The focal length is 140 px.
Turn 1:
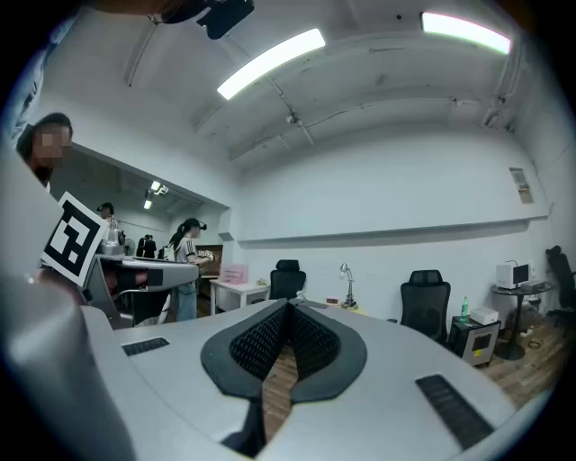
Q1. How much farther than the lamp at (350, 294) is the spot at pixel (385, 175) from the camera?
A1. Roughly 1.1 ft.

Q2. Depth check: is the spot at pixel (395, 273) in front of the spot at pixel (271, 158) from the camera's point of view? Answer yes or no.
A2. Yes.

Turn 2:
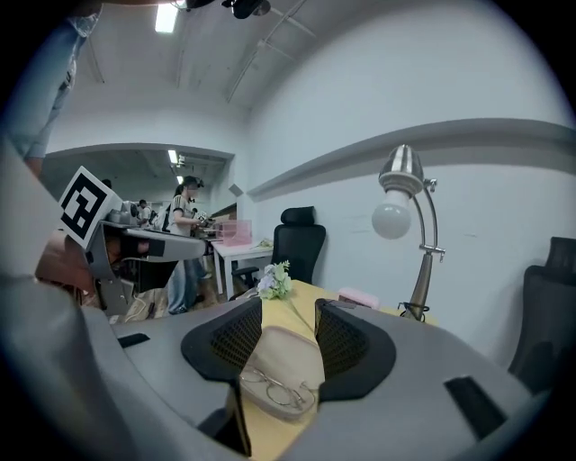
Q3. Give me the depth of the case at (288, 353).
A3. Roughly 0.7 ft.

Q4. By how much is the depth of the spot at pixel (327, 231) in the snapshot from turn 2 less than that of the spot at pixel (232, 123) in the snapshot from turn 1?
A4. 2.7 ft.

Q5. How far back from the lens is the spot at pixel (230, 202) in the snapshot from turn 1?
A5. Roughly 7.9 ft.

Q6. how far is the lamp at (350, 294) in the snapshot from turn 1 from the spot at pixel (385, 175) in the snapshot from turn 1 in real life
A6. Roughly 4.6 ft.

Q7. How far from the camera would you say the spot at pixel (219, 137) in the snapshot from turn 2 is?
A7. Roughly 5.5 ft.

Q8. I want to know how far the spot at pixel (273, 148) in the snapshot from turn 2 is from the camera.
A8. Roughly 4.2 ft.

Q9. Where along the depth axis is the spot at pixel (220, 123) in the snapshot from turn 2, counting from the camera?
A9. Roughly 5.4 ft.

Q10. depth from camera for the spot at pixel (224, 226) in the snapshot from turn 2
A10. Roughly 4.4 ft.

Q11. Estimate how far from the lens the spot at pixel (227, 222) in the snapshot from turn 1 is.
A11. Roughly 7.9 ft.

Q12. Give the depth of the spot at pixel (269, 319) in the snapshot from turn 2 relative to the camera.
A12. Roughly 1.1 ft.

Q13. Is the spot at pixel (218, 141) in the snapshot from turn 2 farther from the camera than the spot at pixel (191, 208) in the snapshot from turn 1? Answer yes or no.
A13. No.

